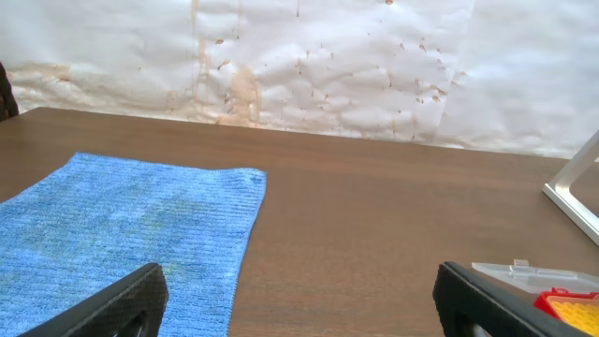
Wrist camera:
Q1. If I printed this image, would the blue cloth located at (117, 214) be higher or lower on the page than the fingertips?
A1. higher

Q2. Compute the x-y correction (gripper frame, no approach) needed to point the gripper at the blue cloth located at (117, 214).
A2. left by 8.8 inches, then down by 5.3 inches

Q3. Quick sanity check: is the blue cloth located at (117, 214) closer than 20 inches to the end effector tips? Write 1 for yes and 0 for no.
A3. 1

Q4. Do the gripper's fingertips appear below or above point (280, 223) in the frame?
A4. below

